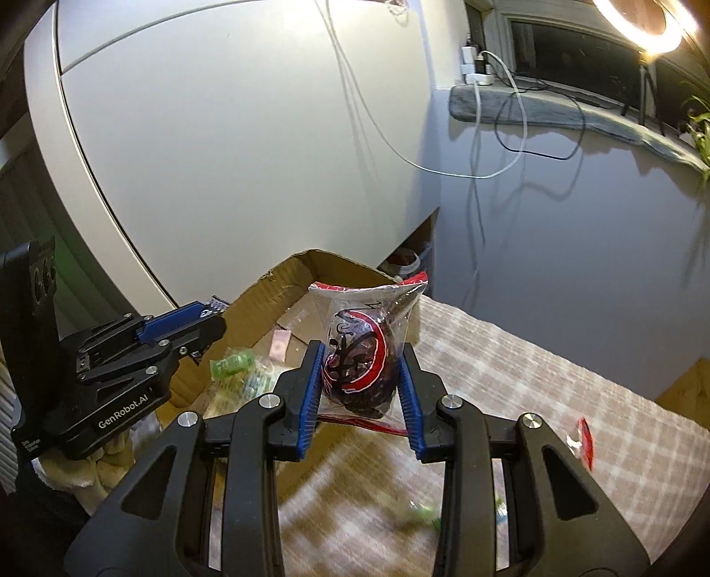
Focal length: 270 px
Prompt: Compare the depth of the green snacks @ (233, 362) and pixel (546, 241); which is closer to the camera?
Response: The green snacks @ (233, 362)

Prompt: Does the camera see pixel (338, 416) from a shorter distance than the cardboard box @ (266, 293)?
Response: Yes

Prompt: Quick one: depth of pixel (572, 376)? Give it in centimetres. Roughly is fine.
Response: 20cm

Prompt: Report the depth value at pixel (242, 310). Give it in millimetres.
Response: 295mm

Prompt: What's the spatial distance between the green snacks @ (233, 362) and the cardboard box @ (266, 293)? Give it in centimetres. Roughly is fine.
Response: 11cm

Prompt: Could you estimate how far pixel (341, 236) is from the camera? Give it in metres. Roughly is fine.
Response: 0.46m

